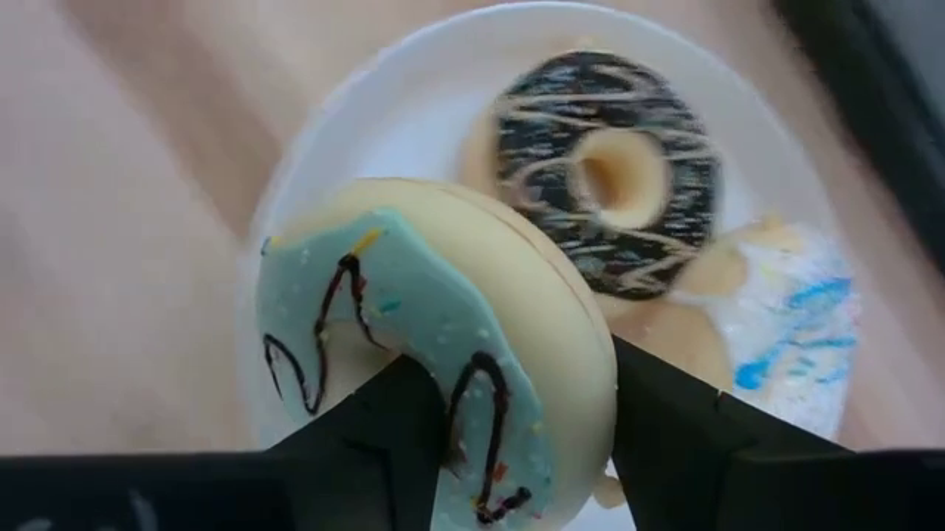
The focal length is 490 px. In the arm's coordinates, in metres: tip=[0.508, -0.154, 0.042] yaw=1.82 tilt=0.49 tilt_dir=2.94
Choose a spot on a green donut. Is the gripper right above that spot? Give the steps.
Green donut: at (442, 339)
Going straight down, the gripper lands at: (520, 352)
Error right in the image ≈ -0.023 m
Error up in the image ≈ 0.005 m
Image right, in the arm's axes = (cos(yaw), sin(yaw)) = (cos(1.82), sin(1.82)) = (-0.247, 0.969)
Image up, in the arm's axes = (-sin(yaw), cos(yaw)) = (-0.969, -0.247)
Move = error right × image right + error up × image up = -0.023 × (-0.247, 0.969) + 0.005 × (-0.969, -0.247) = (0.001, -0.024) m
Goal = tip + move = (0.508, -0.154) + (0.001, -0.024) = (0.509, -0.178) m
Distance to move = √(0.001² + (-0.024)²) = 0.024 m
Lined up (within 0.02 m)? 0.024 ≥ 0.02, so no
